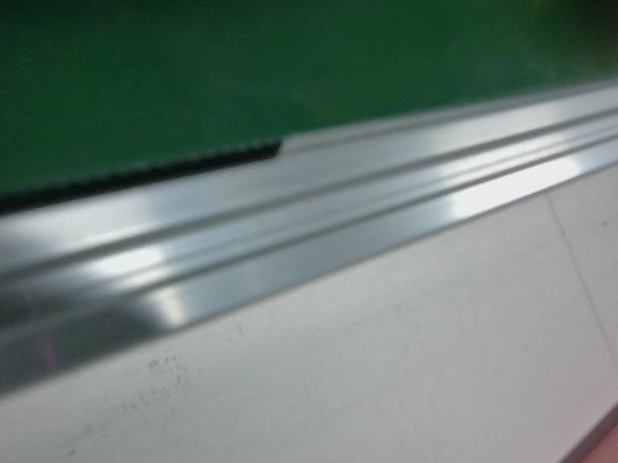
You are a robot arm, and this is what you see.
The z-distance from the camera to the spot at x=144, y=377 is 258 millimetres.
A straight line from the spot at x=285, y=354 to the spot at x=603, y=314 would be 313 millimetres long.
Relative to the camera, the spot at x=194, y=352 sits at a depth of 274 millimetres.
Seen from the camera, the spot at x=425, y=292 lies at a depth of 364 millimetres.
